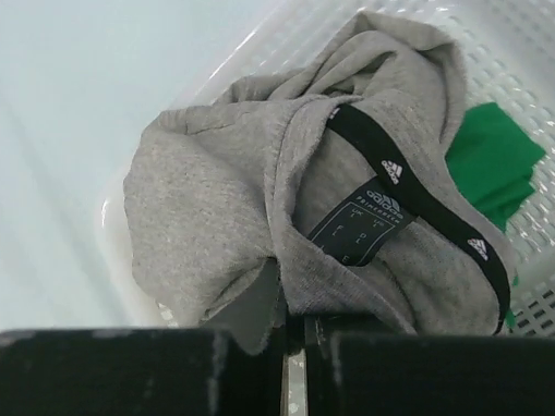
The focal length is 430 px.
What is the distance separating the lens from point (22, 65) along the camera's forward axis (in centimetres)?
55.9

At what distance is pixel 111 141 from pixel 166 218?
0.345 meters

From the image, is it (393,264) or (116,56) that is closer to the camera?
(393,264)

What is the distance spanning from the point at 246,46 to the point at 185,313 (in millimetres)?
187

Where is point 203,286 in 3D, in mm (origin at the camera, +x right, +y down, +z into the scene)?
(-26, 28, 150)

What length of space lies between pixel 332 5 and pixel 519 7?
121mm

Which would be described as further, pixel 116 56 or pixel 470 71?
pixel 116 56

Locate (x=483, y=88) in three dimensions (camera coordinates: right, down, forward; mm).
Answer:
(148, -86, 296)

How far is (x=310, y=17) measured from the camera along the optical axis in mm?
277

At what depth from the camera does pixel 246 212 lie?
0.462 feet

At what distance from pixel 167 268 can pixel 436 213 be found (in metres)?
0.101

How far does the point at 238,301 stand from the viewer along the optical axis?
0.099 m

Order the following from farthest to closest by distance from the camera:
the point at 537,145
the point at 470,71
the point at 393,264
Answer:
the point at 470,71, the point at 537,145, the point at 393,264

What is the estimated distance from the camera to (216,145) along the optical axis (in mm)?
174

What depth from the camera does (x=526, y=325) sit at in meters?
0.251

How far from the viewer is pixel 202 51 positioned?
42.7cm

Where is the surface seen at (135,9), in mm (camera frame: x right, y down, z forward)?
(-155, -218, 474)

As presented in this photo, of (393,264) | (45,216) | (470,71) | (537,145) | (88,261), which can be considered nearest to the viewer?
(393,264)

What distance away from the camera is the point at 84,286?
1.559ft

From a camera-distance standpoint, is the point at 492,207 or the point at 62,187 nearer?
the point at 492,207

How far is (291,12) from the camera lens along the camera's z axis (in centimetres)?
27.2

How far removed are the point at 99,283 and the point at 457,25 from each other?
1.374 ft

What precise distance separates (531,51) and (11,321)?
60.5 centimetres
